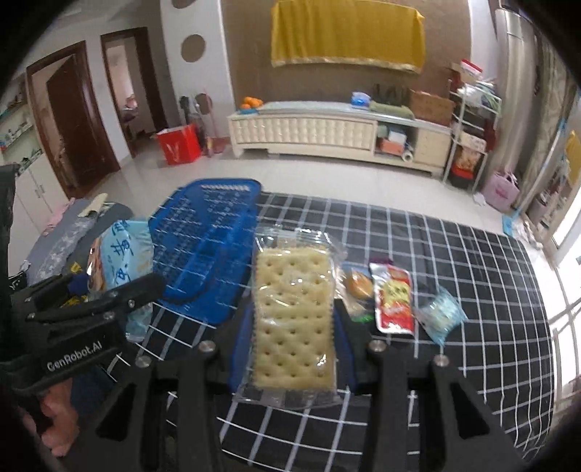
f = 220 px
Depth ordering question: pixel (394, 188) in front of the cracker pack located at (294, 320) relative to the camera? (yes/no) no
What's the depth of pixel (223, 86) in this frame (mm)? ~1572 mm
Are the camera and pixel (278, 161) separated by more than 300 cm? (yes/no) no
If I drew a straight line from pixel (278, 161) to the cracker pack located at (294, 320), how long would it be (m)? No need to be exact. ~1.68 m
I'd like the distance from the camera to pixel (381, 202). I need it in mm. ~1228 mm
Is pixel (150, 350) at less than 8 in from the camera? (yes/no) no
